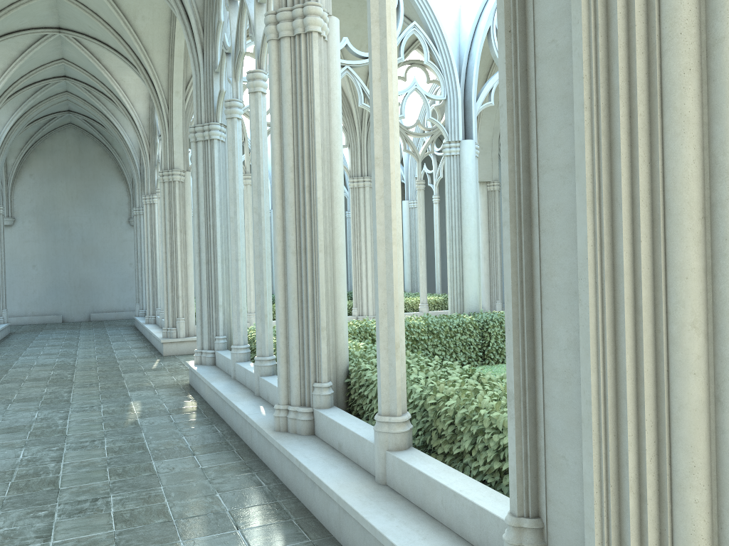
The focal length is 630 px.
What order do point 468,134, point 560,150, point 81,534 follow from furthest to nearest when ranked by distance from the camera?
point 468,134 → point 81,534 → point 560,150

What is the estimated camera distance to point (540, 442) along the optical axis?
7.91 feet

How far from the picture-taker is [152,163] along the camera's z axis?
18.2m

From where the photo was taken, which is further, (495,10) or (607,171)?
(495,10)

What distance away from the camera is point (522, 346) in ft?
7.96

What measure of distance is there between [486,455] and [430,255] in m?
25.5

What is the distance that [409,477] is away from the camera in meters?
3.82

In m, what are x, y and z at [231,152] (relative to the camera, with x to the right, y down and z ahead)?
(-1.77, -1.60, 8.37)

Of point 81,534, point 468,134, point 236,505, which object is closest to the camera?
point 81,534

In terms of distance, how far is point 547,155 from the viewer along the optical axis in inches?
92.0

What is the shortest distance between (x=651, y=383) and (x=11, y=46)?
57.6ft

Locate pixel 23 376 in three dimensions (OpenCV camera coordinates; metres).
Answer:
(-6.16, 1.87, 11.39)

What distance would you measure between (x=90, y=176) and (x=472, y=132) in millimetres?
18623

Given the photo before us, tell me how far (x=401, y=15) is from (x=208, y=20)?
347cm

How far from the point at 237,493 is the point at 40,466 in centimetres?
222

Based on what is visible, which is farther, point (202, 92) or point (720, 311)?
point (202, 92)

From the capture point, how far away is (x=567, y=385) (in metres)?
2.27

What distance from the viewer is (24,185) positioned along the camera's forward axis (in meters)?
24.1

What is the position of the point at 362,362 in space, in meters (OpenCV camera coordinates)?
(-0.02, 0.82, 5.77)

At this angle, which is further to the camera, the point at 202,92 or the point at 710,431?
the point at 202,92

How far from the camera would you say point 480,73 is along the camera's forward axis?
53.9 feet

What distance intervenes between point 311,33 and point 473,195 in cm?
657

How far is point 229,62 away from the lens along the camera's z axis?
348 inches
